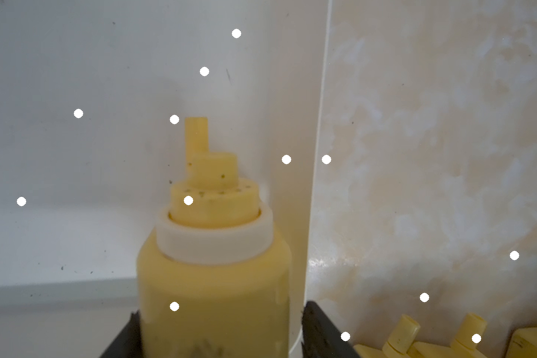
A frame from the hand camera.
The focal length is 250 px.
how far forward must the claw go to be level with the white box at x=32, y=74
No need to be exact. Along where the gripper points, the separation between its tips and the white box at x=32, y=74 is 62mm.
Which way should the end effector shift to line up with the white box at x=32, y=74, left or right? The white box at x=32, y=74 lies to the gripper's left.
